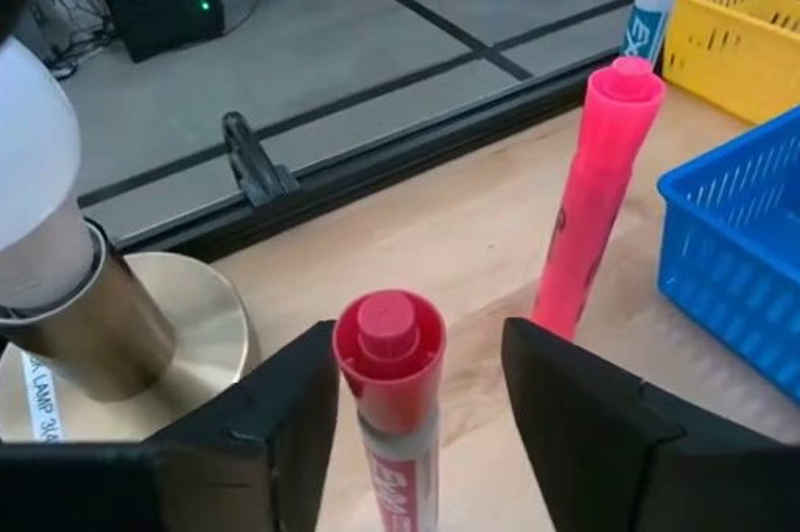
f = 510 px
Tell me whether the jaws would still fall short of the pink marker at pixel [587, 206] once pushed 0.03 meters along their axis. yes
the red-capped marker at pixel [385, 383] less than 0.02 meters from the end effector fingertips no
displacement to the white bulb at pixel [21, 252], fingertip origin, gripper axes left 0.095 meters; up 0.016 meters; forward 0.015 meters
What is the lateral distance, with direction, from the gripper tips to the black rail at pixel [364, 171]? left 0.019 meters
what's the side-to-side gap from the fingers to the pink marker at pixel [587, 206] right 0.050 meters
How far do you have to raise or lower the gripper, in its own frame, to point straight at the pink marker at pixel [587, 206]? up 0.019 meters
